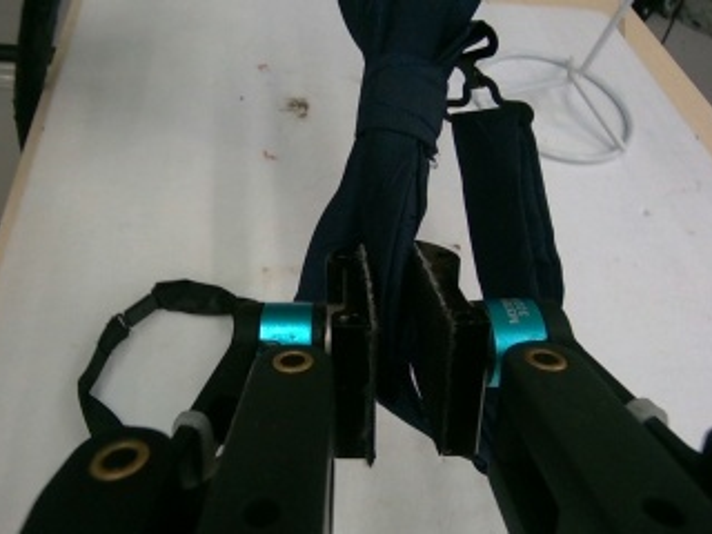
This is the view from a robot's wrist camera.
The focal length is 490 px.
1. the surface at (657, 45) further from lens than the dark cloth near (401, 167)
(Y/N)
Y
